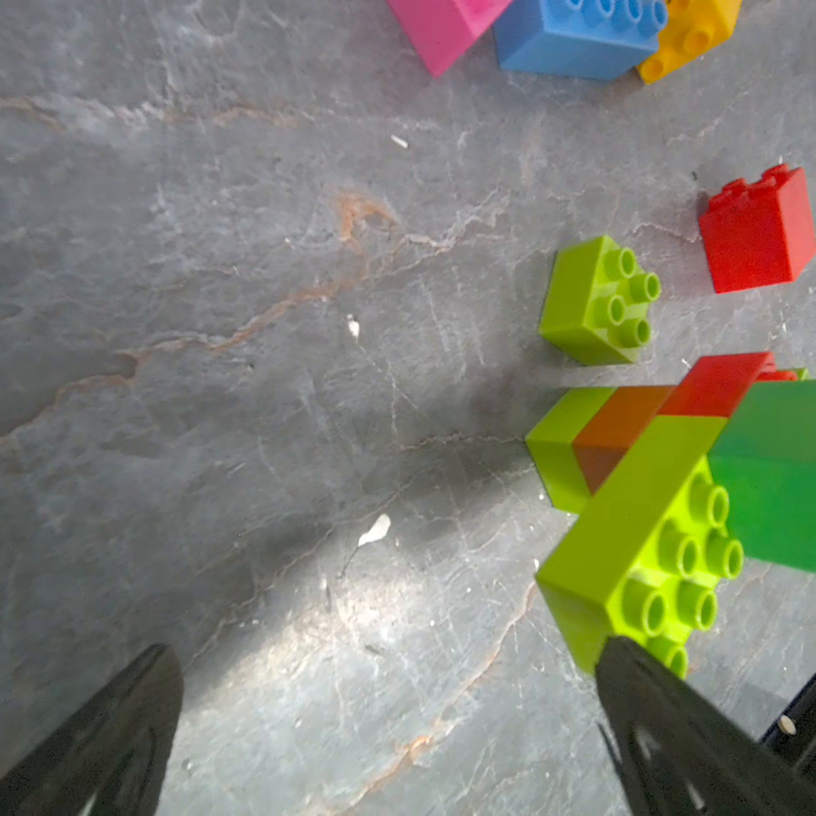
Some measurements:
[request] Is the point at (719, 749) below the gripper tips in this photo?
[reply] yes
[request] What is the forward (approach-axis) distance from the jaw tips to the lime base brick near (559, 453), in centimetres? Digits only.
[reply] 6.9
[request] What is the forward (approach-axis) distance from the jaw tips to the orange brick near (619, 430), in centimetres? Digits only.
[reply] 6.3
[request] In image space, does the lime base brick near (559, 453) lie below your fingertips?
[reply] no
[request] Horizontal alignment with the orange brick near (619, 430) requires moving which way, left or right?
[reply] right
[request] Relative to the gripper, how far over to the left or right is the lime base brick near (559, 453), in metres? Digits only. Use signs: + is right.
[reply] 0.059
